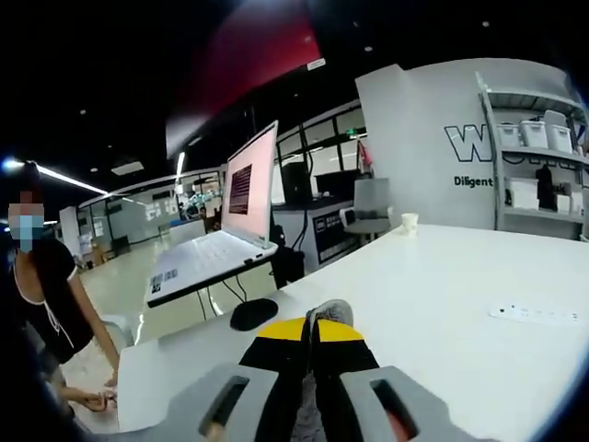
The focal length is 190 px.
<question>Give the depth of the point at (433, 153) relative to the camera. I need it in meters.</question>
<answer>1.86 meters.</answer>
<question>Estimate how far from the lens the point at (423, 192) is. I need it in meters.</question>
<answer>2.09 meters.</answer>
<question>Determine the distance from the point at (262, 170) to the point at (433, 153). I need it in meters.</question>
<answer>2.38 meters.</answer>
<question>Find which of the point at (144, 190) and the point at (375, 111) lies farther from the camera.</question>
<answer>The point at (144, 190).</answer>
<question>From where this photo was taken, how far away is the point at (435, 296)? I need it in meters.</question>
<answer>0.31 meters.</answer>
